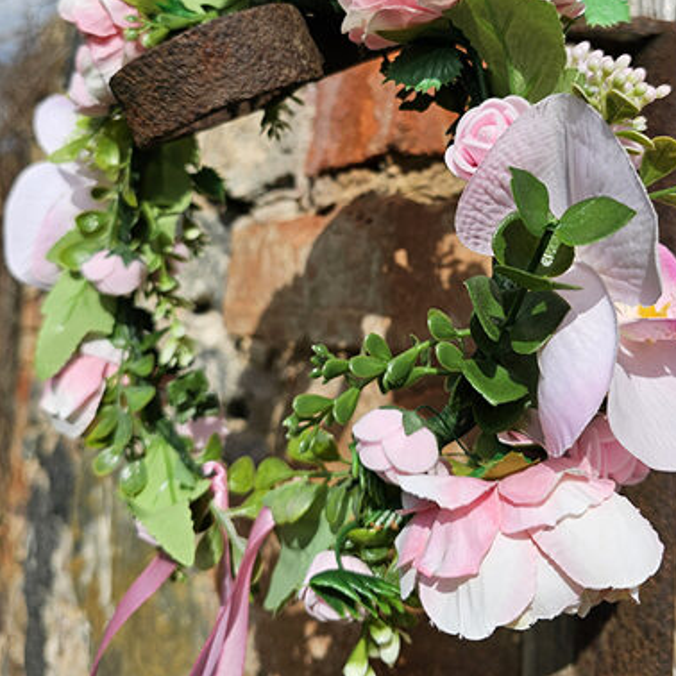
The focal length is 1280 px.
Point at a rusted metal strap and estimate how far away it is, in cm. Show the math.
Pixel: (226, 70)
Opposite edges: (122, 106), (340, 34)
Span in pixels = √((340 − 122)² + (106 − 34)²) = 230 px
Real span ≈ 6.9 cm
Distance = focal length × real span / span in pixels = 1280 × 6.9 / 230 = 38.4 cm
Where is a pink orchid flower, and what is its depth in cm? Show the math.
Pixel: (596, 265)
Opposite edges: (553, 97), (571, 444)
Span in pixels = √((571 − 553)² + (444 − 97)²) = 347 px
Real span ≈ 8.3 cm
Distance = focal length × real span / span in pixels = 1280 × 8.3 / 347 = 30.6 cm
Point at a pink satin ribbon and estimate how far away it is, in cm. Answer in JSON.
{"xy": [211, 664], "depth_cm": 40.8}
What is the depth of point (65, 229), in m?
0.473
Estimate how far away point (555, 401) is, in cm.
30.7
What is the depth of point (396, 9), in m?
0.346
